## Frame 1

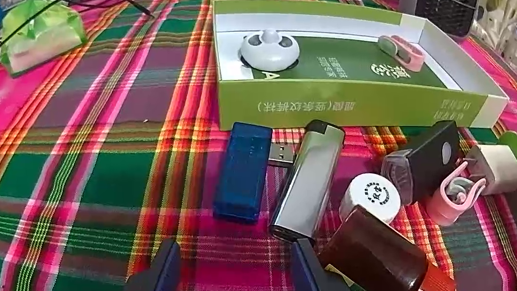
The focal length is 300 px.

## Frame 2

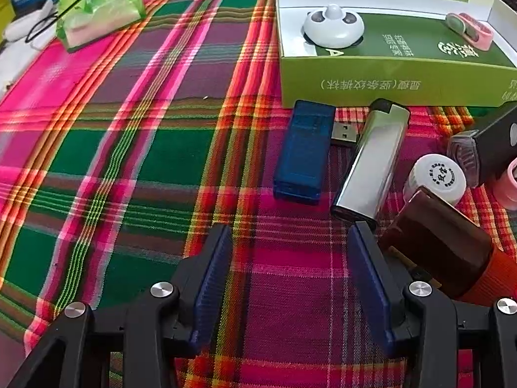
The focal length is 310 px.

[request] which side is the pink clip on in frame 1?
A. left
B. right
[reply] B. right
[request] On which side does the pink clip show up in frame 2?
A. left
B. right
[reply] B. right
